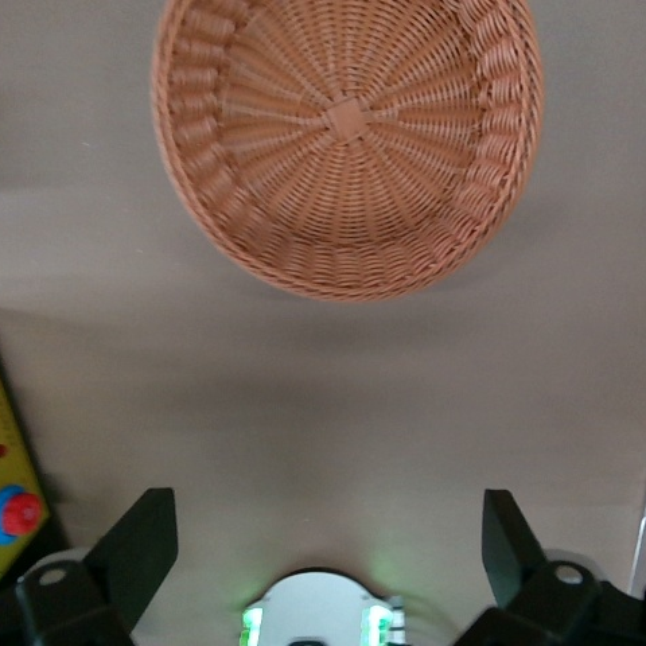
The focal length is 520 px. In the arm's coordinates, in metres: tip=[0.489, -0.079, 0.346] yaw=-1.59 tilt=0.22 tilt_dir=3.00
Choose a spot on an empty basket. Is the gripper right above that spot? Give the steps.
Empty basket: at (342, 136)
Where the gripper would land: (365, 250)
Gap right in the image: about -0.018 m
Gap up in the image: about 0.098 m
Image right, in the arm's axes = (cos(yaw), sin(yaw)) = (cos(-1.59), sin(-1.59)) = (-0.019, -1.000)
Image up, in the arm's axes = (-sin(yaw), cos(yaw)) = (1.000, -0.019)
Move = gap right * image right + gap up * image up = -0.018 * (-0.019, -1.000) + 0.098 * (1.000, -0.019) = (0.098, 0.016) m
Goal = tip + move = (0.489, -0.079) + (0.098, 0.016) = (0.587, -0.063) m
Distance to move = sqrt(0.098^2 + 0.016^2) = 0.099 m
Lined up (within 0.02 m)? 0.099 >= 0.02, so no
